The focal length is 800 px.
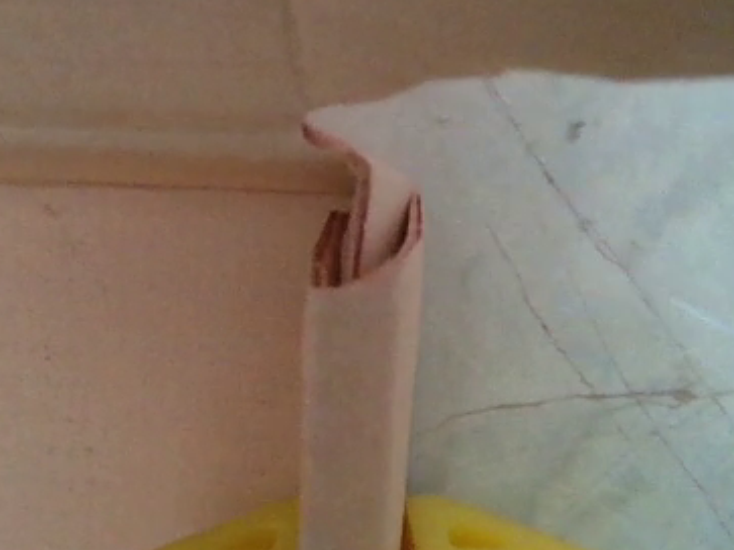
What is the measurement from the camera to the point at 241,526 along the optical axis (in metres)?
0.08

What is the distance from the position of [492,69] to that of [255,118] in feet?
0.09

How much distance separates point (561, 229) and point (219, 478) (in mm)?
50

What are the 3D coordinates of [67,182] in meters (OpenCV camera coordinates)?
(-0.035, -0.011, 0.092)

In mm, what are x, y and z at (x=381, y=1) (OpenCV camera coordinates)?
(2, -30, 84)

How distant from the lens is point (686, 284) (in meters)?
0.09

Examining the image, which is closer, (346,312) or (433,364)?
(346,312)

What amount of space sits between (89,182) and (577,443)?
0.06 meters

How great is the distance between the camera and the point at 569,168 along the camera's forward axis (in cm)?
8.6

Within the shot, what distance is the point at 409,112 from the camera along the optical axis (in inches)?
3.40

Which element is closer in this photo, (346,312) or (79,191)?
(346,312)

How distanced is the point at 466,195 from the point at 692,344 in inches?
1.18

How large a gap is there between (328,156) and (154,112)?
0.02 meters

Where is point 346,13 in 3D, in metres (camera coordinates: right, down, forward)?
(-0.002, -0.028, 0.085)

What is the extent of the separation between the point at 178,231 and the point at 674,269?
0.06 m

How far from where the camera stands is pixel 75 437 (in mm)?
98

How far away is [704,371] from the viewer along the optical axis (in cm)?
8.9

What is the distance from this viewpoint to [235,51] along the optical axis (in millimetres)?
87

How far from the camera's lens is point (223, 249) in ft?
0.30

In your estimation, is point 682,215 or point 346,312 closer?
point 346,312

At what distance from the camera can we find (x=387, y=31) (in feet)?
0.28
